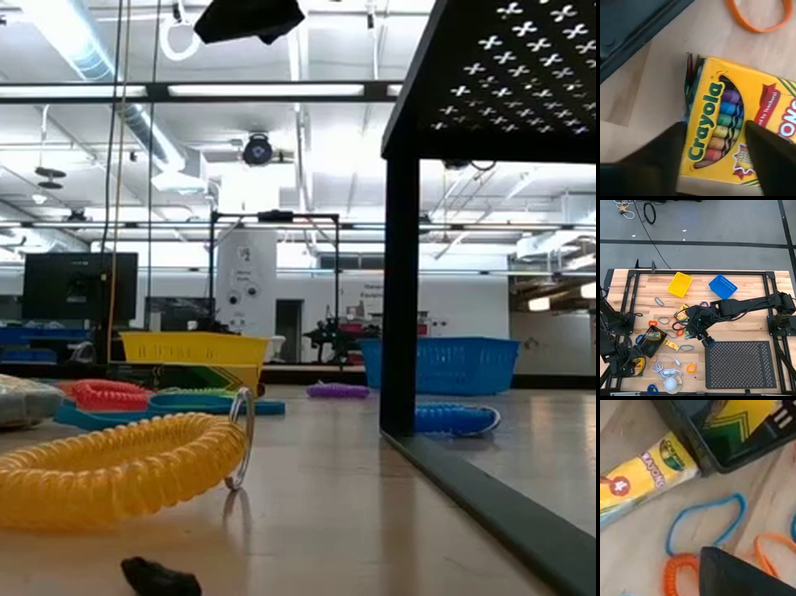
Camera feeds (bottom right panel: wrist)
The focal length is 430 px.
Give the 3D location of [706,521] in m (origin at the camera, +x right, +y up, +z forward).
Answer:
(0.004, -0.019, 0.347)

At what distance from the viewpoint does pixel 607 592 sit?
0.30m

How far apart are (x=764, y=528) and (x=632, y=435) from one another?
0.13 meters

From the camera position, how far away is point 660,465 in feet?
1.06

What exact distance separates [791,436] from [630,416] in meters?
0.13

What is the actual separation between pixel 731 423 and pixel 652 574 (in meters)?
0.12

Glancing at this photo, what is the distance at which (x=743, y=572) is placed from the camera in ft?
0.30

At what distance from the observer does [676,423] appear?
0.34m

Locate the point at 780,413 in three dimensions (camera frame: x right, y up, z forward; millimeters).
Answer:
(66, 71, 385)

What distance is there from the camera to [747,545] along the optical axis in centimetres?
35.2

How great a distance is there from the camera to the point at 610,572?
0.31m

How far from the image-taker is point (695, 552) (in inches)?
13.24

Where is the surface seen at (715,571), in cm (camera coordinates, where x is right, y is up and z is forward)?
(0.3, -1.6, 9.7)

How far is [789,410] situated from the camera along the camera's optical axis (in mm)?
376

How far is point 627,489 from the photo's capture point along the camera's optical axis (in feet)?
1.02

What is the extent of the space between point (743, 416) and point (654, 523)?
0.333ft
